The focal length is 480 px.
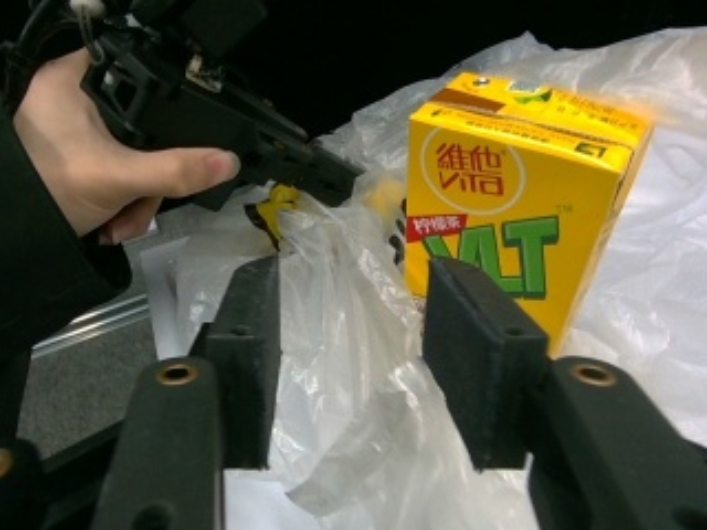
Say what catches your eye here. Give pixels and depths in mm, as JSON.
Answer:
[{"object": "yellow carton", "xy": [509, 175], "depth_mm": 147}]

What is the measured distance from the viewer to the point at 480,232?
0.167 meters

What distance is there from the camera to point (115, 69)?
16.9 cm

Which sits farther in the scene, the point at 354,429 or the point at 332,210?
the point at 332,210

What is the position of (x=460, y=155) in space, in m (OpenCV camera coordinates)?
(0.033, -0.034, 0.152)

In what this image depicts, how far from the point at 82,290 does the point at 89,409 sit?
939 millimetres

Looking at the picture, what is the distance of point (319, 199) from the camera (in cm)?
23.7

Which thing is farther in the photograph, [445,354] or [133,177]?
[133,177]

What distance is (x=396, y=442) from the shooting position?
0.176 metres

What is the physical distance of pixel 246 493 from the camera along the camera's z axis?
17.7cm

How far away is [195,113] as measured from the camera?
183 millimetres

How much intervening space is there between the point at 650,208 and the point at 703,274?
0.049 metres

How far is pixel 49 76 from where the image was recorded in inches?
6.77

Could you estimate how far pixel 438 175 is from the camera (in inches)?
6.38

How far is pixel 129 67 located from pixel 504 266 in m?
0.152

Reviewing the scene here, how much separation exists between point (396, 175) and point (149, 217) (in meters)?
0.118

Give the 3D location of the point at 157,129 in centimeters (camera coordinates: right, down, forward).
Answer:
(-7.6, -5.3, 17.9)

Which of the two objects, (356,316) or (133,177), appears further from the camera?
(356,316)
